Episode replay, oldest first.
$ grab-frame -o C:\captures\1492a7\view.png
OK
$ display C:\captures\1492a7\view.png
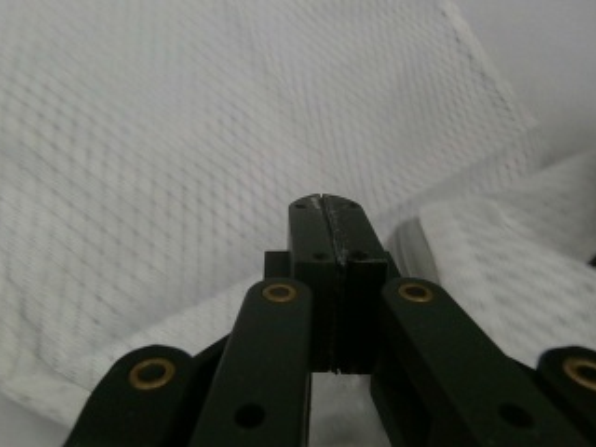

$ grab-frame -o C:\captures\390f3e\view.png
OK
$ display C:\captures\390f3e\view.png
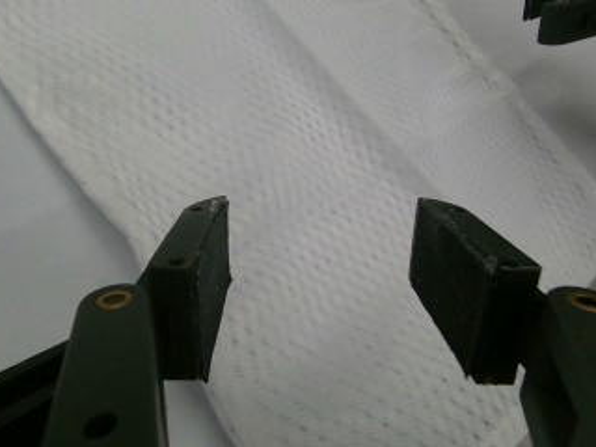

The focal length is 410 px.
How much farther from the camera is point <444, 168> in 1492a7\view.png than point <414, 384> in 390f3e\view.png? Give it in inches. 1.6 in.
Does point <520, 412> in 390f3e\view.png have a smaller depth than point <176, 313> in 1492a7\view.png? No.
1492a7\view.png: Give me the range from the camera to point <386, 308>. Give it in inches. Around 2.9 in.
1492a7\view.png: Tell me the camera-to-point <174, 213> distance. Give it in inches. Around 6.0 in.
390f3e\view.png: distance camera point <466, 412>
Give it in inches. Around 6.9 in.
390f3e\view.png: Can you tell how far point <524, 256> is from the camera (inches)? Around 3.1 in.
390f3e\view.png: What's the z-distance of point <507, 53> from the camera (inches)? Around 12.3 in.
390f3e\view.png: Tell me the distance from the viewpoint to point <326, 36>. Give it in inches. Around 9.4 in.
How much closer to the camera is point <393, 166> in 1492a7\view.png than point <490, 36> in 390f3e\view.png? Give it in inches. 4.4 in.
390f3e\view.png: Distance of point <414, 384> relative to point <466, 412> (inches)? Around 1.1 in.
